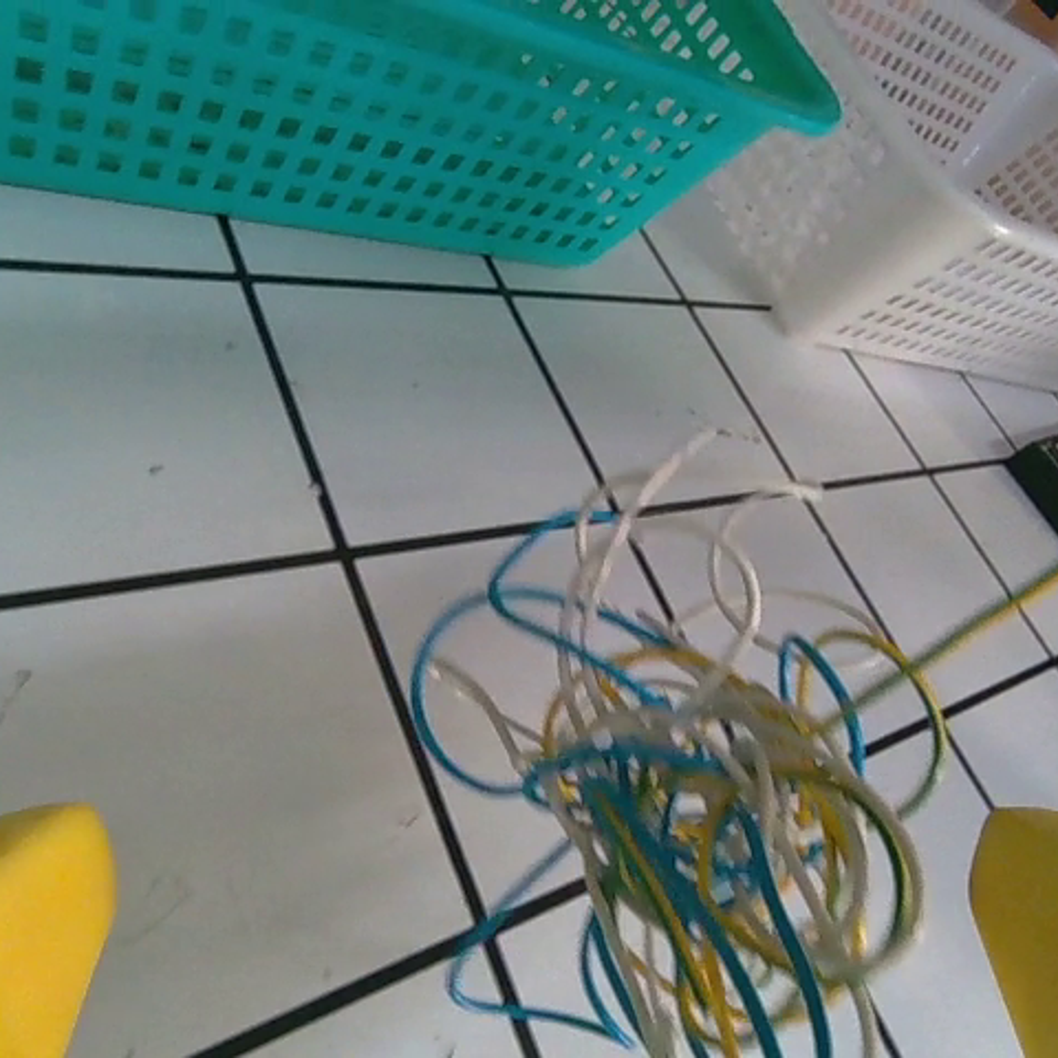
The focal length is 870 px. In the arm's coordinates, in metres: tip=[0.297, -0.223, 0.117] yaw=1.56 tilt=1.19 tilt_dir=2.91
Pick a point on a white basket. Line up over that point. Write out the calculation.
White basket: pixel (984, 225)
Going straight down, the gripper lands at: (270, 1012)
Gap right in the image ≈ 0.186 m
Gap up in the image ≈ 0.256 m
Image right, in the arm's axes = (cos(yaw), sin(yaw)) = (cos(1.56), sin(1.56)) = (0.011, 1.000)
Image up, in the arm's axes = (-sin(yaw), cos(yaw)) = (-1.000, 0.011)
Move = gap right * image right + gap up * image up = 0.186 * (0.011, 1.000) + 0.256 * (-1.000, 0.011) = (-0.254, 0.189) m
Goal = tip + move = (0.297, -0.223) + (-0.254, 0.189) = (0.043, -0.034) m
Length of the move = sqrt((-0.254)^2 + 0.189^2) = 0.317 m
Lined up before moving (within 0.02 m)? 0.317 >= 0.02, so no
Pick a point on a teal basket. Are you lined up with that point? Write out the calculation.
Teal basket: pixel (523, 131)
Going straight down, the gripper lands at: (270, 1012)
Gap right in the image ≈ 0.015 m
Gap up in the image ≈ 0.228 m
Image right, in the arm's axes = (cos(yaw), sin(yaw)) = (cos(1.56), sin(1.56)) = (0.011, 1.000)
Image up, in the arm's axes = (-sin(yaw), cos(yaw)) = (-1.000, 0.011)
Move = gap right * image right + gap up * image up = 0.015 * (0.011, 1.000) + 0.228 * (-1.000, 0.011) = (-0.228, 0.018) m
Goal = tip + move = (0.297, -0.223) + (-0.228, 0.018) = (0.069, -0.205) m
Length of the move = sqrt((-0.228)^2 + 0.018^2) = 0.229 m
Lined up (within 0.02 m)? 0.229 >= 0.02, so no
